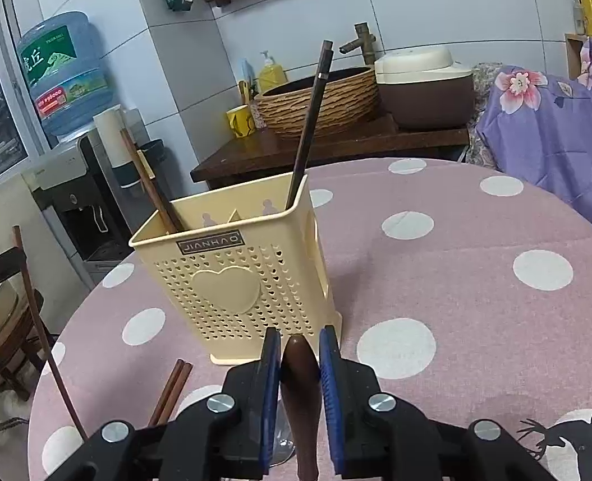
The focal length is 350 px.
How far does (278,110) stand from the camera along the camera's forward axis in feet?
2.861

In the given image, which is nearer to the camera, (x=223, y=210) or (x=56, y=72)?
(x=223, y=210)

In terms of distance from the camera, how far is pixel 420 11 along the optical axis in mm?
926

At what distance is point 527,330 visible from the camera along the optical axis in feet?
0.820

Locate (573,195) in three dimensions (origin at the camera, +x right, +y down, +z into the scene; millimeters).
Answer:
(609, -103, 573)

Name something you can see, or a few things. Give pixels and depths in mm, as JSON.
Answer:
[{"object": "pink polka-dot bench", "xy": [495, 235], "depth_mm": 371}, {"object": "spoon", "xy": [303, 425], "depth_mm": 113}]

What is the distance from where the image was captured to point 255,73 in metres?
1.230

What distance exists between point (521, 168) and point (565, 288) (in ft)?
1.556

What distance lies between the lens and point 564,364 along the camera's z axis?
0.206 meters

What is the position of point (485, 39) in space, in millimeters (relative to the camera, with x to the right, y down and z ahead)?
(643, -693, 902)

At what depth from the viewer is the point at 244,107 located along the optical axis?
116.9cm

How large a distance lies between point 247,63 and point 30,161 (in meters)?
0.898

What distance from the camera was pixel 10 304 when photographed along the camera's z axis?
0.585 meters

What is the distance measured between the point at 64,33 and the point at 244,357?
3.447 ft

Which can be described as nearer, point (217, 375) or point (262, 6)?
point (217, 375)

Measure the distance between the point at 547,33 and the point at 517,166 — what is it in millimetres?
695

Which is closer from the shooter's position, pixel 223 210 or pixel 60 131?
pixel 223 210

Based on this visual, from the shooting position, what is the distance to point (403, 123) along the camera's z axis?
2.489 ft
